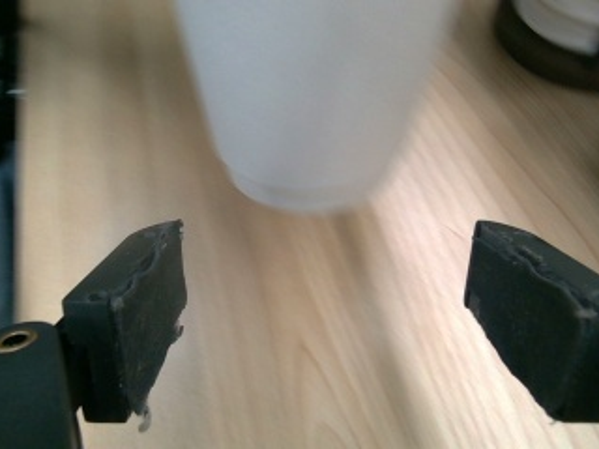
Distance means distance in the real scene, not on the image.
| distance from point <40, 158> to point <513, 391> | 263 mm |
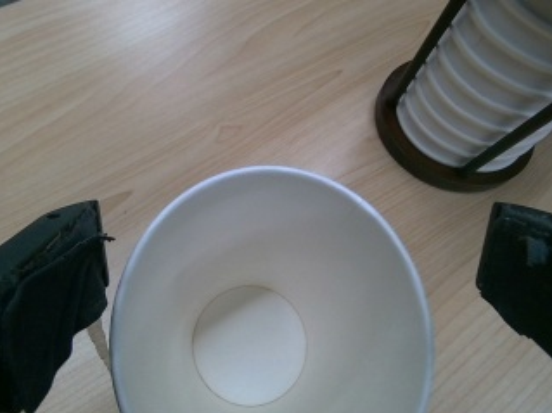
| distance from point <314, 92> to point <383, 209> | 98 mm |
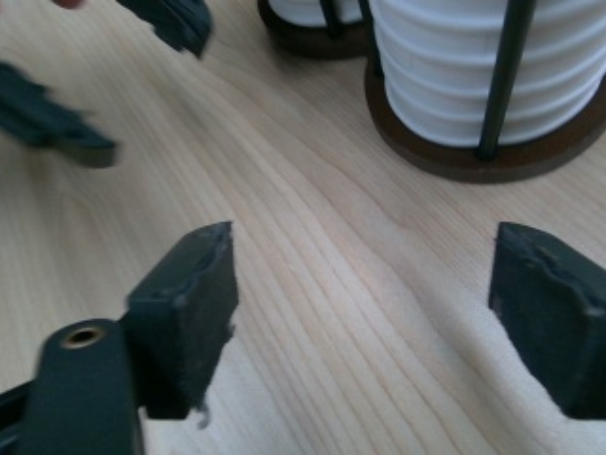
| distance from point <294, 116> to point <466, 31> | 111 mm |
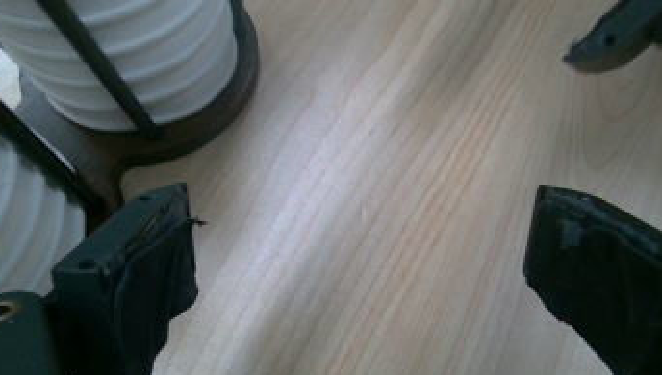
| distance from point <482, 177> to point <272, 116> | 98 mm |
